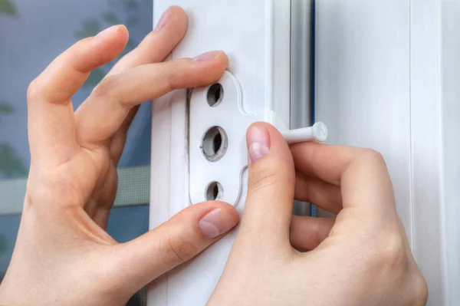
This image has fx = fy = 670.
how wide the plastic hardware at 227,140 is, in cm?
3.4 centimetres

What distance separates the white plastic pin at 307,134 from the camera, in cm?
28.0 centimetres

